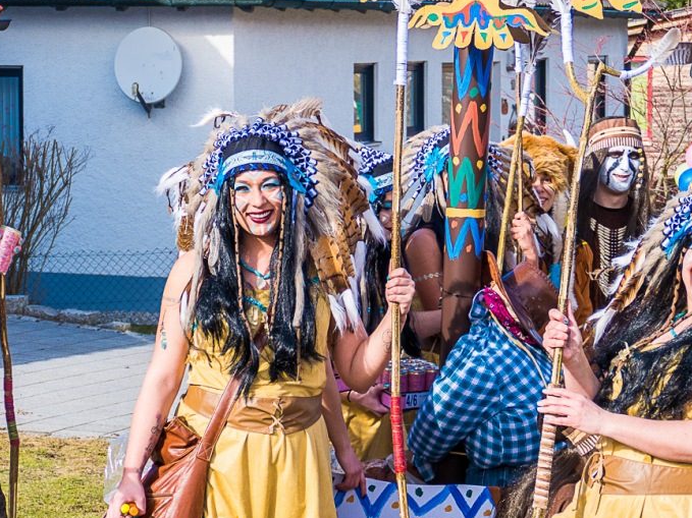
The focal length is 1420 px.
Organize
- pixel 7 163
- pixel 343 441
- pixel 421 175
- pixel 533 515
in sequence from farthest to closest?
pixel 7 163 > pixel 421 175 > pixel 343 441 > pixel 533 515

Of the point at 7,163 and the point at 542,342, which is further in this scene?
the point at 7,163

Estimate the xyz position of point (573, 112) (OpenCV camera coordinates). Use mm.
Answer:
(3582, -2314, 22442)

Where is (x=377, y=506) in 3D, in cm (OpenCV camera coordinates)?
(10, 81, 470)

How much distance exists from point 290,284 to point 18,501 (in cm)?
363

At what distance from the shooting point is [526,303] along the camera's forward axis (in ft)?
15.9

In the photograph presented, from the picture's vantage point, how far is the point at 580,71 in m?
21.7

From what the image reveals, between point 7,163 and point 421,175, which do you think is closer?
point 421,175

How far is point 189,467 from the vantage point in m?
3.94

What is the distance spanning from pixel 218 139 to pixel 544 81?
67.0 ft

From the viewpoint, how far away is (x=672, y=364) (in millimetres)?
3743

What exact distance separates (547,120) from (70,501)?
46.6ft

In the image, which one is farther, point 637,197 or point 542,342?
point 637,197

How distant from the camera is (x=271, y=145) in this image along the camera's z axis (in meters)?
4.10

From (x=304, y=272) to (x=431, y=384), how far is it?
45.6 inches

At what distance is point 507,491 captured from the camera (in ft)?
14.9

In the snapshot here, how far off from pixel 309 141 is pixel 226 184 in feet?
1.17

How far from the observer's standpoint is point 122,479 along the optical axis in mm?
4020

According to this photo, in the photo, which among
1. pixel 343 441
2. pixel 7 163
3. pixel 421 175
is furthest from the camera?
pixel 7 163

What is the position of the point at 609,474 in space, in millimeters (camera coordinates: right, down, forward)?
(691, 565, 3754)

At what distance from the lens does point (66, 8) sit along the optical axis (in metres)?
16.5

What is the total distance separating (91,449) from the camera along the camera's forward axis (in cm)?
858

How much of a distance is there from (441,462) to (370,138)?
47.9ft
